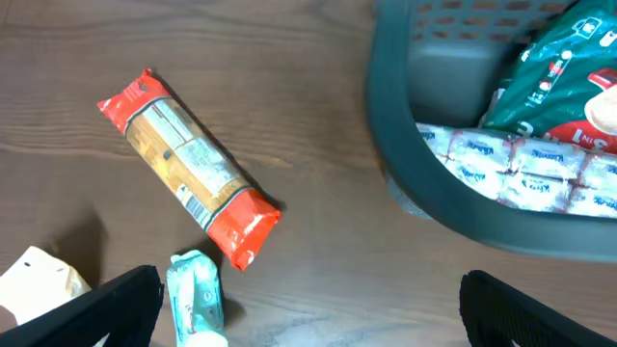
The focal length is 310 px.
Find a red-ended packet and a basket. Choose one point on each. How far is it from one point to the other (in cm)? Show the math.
Red-ended packet: at (229, 210), depth ≈ 37.3 cm
Basket: at (448, 42), depth ≈ 40.4 cm
Gap in the image plane ≈ 34.9 cm
Depth gap = 40.4 - 37.3 = 3.1 cm
Total distance = sqrt(gap in the image plane^2 + depth gap^2) = sqrt(34.9^2 + 3.1^2) = 35.0 cm
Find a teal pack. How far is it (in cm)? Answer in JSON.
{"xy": [555, 105], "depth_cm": 30.5}
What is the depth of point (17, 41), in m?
0.505
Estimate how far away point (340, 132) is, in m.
0.429
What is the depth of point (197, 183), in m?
0.387
